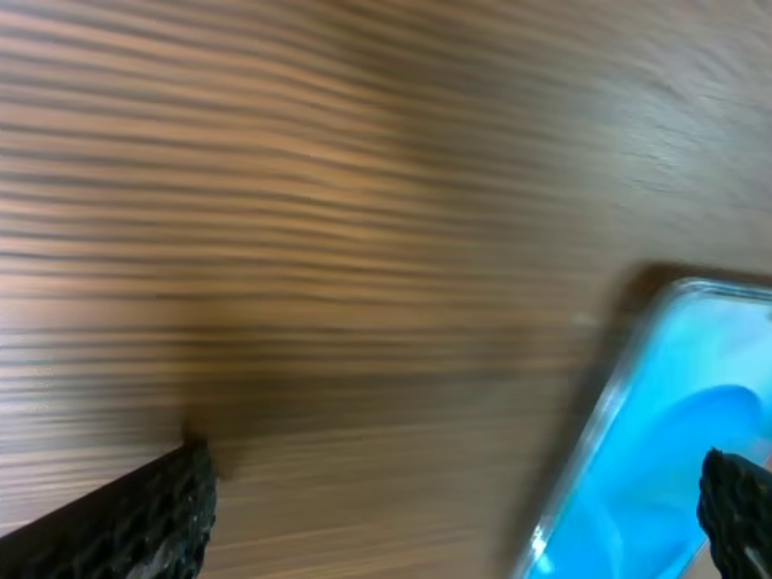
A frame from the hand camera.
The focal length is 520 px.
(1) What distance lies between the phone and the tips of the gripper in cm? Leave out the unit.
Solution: 8.0
